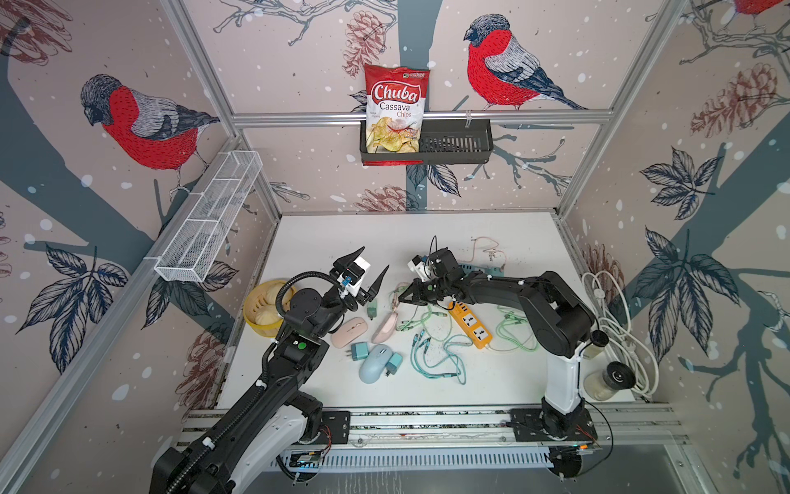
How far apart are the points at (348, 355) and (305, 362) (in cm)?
33.6
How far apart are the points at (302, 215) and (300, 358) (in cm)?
81.3
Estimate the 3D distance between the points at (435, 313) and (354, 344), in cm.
26.5
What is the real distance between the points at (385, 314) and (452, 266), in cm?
29.4
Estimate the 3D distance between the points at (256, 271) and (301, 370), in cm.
69.8
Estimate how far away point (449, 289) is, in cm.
76.5
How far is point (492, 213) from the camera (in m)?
1.277
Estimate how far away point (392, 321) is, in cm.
86.8
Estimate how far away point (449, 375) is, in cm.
80.1
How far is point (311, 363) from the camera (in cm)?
56.4
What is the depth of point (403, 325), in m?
0.918
